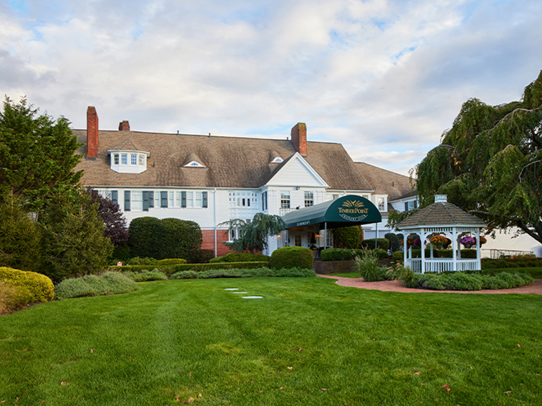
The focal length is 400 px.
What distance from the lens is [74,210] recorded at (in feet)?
44.7

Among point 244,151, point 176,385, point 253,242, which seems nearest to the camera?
point 176,385

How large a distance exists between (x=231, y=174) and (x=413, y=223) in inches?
749

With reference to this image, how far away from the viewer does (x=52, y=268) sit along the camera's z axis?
13.2m

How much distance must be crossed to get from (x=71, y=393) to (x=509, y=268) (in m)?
25.3

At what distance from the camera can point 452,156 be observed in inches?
753

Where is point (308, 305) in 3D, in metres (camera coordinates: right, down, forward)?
(0.89, 2.46, 9.72)

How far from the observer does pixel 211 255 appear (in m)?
28.6

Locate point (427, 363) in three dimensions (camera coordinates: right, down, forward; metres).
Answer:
(2.13, 2.20, 5.57)

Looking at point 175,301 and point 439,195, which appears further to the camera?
point 439,195

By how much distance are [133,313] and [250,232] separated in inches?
751

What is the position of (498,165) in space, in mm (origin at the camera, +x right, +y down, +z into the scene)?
(8316, -1377, 15018)

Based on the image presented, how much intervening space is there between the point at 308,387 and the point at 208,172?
28678 mm

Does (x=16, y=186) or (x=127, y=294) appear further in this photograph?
(x=16, y=186)

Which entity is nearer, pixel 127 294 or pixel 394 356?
pixel 394 356

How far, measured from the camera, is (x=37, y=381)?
4.85m

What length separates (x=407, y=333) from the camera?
707cm

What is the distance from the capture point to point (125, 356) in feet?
19.0

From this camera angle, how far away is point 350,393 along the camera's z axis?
463cm

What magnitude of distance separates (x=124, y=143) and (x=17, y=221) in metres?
19.0

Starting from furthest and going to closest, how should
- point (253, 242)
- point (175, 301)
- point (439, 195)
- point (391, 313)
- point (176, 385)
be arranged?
point (253, 242) > point (439, 195) > point (175, 301) > point (391, 313) > point (176, 385)

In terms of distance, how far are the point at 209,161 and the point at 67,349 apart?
28353 millimetres

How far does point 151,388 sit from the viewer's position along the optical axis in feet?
15.4
